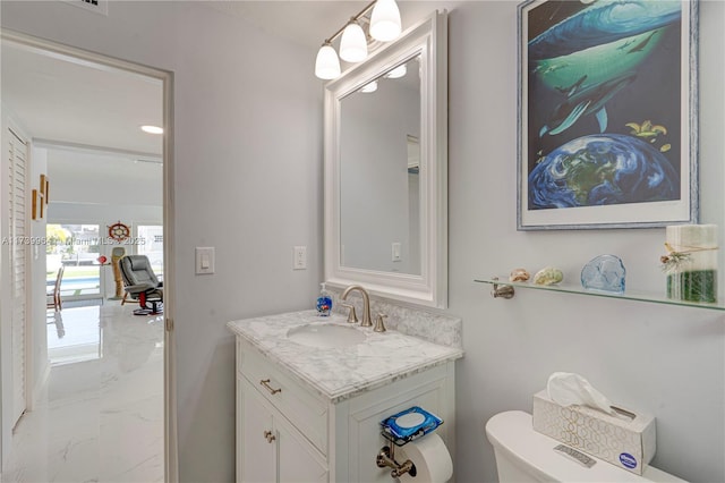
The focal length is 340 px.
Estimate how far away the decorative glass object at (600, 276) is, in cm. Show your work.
Edges: (580, 274), (626, 274)
True span ≈ 11.2 cm
Apparent span = 626 - 580 = 46 px
Distance from the camera = focal length · true span / apparent span = 340 · 11.2 / 46 = 82.8 cm
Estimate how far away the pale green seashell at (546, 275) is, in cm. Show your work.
Edges: (533, 276), (563, 276)
True span ≈ 8.3 cm
Apparent span = 563 - 533 = 30 px
Distance from the camera = focal length · true span / apparent span = 340 · 8.3 / 30 = 94.1 cm
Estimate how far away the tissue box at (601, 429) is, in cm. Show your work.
Edges: (532, 400), (655, 451)
True span ≈ 31.2 cm
Apparent span = √((655 - 532)² + (451 - 400)²) = 133 px
Distance from the camera = focal length · true span / apparent span = 340 · 31.2 / 133 = 79.8 cm
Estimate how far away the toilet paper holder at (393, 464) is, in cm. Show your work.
Edges: (379, 451), (414, 476)
True span ≈ 12.8 cm
Apparent span = √((414 - 379)² + (476 - 451)²) = 43 px
Distance from the camera = focal length · true span / apparent span = 340 · 12.8 / 43 = 101.2 cm
